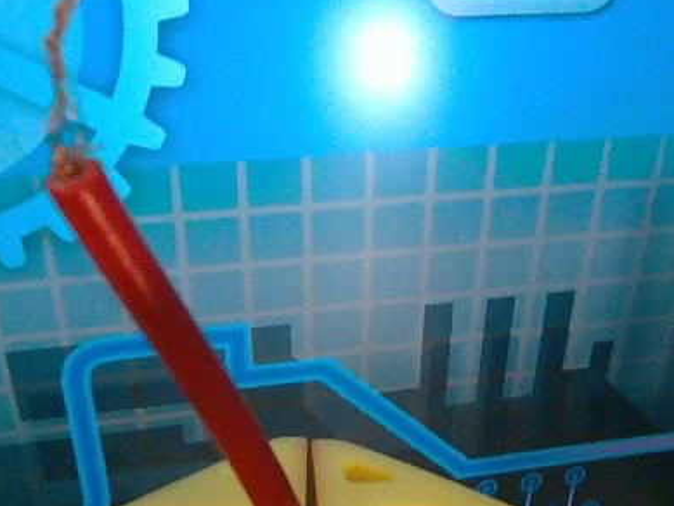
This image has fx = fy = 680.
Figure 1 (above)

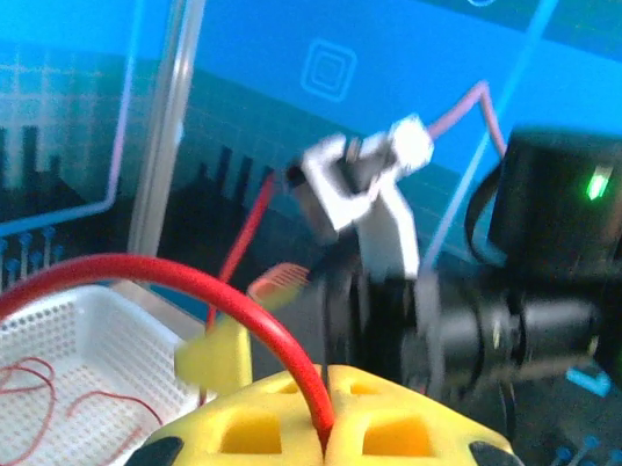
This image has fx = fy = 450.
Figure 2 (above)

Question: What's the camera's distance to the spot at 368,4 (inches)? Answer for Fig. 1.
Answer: 14

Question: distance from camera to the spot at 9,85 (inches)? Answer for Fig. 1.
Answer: 13

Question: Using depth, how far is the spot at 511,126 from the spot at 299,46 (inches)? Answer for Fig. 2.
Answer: 13

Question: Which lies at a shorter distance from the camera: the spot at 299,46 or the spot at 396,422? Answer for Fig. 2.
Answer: spot at 396,422

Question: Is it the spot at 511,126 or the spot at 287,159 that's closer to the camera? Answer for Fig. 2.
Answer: spot at 511,126

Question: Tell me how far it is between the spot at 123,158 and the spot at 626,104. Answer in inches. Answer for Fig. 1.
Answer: 12

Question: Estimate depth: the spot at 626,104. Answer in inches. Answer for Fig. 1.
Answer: 16

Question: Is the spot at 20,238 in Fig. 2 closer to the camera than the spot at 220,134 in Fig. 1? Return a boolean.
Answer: False

